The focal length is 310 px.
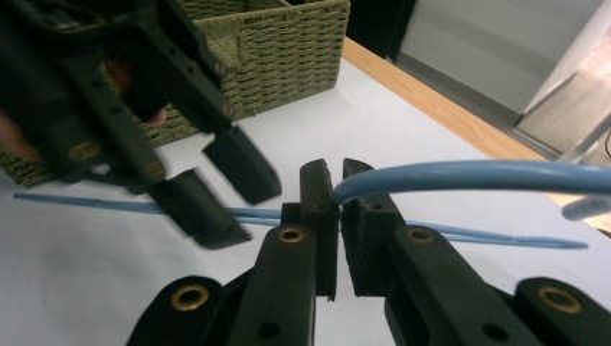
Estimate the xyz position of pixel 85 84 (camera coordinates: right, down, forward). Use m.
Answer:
(-0.074, -0.030, 0.105)

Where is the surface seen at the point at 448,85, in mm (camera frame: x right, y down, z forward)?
(706, -426, 1530)

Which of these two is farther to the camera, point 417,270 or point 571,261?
point 571,261

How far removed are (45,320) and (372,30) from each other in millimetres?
1685

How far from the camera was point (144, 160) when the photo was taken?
0.115 meters

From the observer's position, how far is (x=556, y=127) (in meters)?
1.426

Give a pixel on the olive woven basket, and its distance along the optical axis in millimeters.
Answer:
(288, 49), 361 millimeters

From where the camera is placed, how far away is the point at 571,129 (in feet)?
4.671

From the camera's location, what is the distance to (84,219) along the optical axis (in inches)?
10.65

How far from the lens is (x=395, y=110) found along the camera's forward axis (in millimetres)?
431

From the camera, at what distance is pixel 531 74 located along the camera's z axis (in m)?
1.288

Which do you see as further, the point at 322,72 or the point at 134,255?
the point at 322,72

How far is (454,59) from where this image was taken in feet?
4.777

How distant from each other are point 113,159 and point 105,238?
0.185 meters

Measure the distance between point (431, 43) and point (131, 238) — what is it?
5.197ft

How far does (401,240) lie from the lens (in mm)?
70

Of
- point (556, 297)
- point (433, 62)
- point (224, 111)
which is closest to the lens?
point (556, 297)

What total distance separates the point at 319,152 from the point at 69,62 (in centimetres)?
27.4
